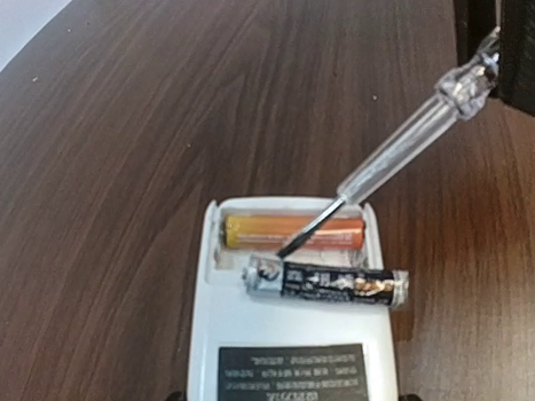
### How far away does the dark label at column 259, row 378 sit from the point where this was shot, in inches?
Approximately 3.4 inches.

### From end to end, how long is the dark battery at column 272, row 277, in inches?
It's 1.7 inches long.

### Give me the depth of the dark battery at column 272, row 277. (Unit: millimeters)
I'd estimate 101 millimeters.

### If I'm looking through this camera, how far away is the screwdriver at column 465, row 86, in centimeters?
The screwdriver at column 465, row 86 sits about 8.2 centimeters away.

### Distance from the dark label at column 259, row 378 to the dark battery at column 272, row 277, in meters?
About 0.027 meters apart.

